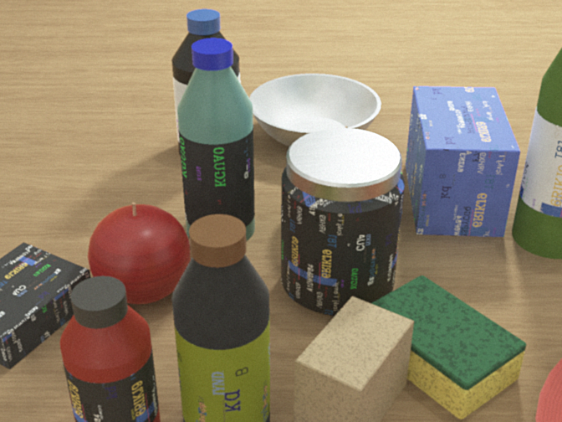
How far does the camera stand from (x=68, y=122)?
843 millimetres

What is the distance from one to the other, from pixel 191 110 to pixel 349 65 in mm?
403

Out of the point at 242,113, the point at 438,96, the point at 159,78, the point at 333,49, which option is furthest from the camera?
the point at 333,49

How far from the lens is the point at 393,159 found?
1.816 ft

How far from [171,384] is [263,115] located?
353mm

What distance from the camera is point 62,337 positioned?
460 millimetres

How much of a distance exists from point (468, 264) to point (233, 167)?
0.661 ft

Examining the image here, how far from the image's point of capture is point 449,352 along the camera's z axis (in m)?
0.516

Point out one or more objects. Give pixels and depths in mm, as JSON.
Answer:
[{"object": "jar", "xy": [340, 218], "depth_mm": 538}, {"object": "bowl", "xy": [313, 105], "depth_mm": 848}, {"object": "bottle", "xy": [217, 139], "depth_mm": 604}, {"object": "sponge", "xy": [454, 347], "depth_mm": 520}]

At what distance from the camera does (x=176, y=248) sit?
1.888 ft

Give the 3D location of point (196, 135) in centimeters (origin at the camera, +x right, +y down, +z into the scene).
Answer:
(-6.3, -5.7, 60.5)

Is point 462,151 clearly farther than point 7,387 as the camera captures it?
Yes

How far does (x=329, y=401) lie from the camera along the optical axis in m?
0.476

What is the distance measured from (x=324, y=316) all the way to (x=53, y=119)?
1.354 ft

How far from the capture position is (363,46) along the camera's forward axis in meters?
1.011

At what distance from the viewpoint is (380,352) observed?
1.576ft

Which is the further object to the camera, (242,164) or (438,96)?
(438,96)

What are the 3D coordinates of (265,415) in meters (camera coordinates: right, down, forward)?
(-0.009, 0.123, 0.488)
